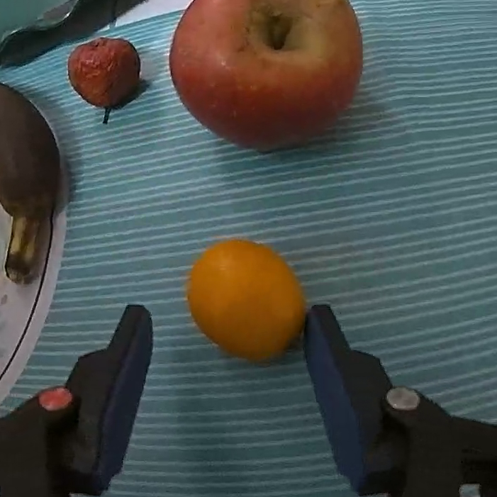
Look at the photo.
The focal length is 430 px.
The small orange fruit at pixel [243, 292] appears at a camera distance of 112 mm.
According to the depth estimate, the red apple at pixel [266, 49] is 119 mm from the camera.
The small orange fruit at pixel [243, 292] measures 35 mm across.
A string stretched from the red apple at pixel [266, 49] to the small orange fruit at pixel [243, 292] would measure 69 mm.
